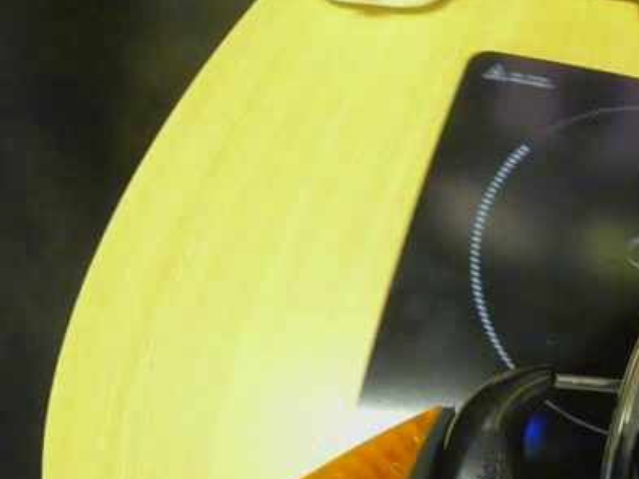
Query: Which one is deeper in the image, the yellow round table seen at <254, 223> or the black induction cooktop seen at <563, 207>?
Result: The yellow round table.
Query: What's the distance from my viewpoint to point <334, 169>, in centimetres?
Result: Roughly 32.5 cm.
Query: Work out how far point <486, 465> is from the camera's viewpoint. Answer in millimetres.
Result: Roughly 113 mm.
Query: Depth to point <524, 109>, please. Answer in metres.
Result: Roughly 0.257 m.
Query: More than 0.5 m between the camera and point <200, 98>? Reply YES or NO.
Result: NO.
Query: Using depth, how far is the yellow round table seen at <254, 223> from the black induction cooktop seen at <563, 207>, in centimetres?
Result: Roughly 18.4 cm.
